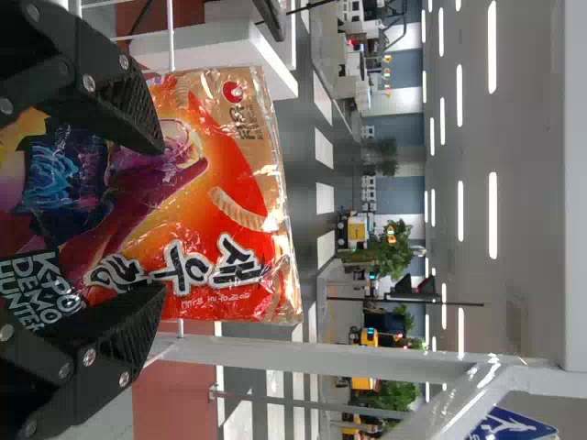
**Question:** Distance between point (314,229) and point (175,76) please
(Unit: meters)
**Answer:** 5.05

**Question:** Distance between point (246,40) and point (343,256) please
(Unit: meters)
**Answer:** 5.52

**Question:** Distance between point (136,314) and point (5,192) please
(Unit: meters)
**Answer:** 0.10

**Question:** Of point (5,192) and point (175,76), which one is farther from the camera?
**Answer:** point (175,76)

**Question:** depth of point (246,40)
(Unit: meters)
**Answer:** 1.55

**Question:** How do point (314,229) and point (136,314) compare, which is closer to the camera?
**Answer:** point (136,314)

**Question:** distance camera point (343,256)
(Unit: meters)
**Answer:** 6.75

